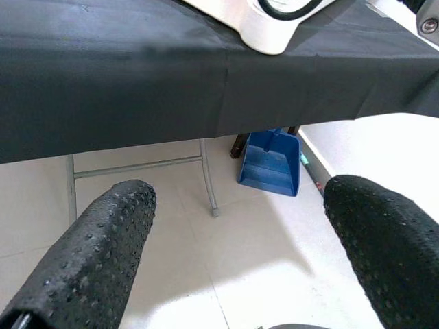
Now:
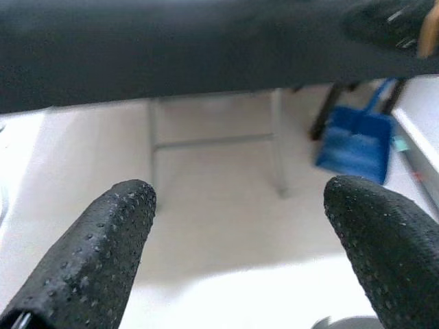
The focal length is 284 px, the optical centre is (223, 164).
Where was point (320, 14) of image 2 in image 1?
[288, 65]
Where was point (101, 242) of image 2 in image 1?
on the gripper
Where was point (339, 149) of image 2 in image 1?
[258, 165]
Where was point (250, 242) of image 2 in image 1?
[187, 268]
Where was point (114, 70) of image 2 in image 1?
[82, 115]
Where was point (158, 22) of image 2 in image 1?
[140, 65]
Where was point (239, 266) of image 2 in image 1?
[180, 295]
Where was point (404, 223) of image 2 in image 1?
on the gripper
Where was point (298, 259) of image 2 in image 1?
[235, 276]
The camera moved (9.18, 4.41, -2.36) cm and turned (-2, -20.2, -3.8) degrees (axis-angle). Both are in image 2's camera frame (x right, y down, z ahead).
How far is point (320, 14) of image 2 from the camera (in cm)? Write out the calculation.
Match in image 1: (288, 65)
Lens distortion: small
Without the rotation = (288, 65) rotated by (2, 20.2, 3.8) degrees = (419, 45)
Parallax in x = 419 − 320 = 99 px
Pixels from centre = 419 − 223 = 196 px
Depth = (focal length × move right − pixels from centre × move ahead) / parallax = (284 × 9.18 − 196 × (-2.36)) / 99 = (2607.12 − (-462.56)) / 99 = 3069.68 / 99 = 31.0 cm
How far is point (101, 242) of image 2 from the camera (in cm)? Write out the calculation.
Match in image 1: it moves with the camera, so can't triangulate
Estimated depth ≈ 6.4 cm
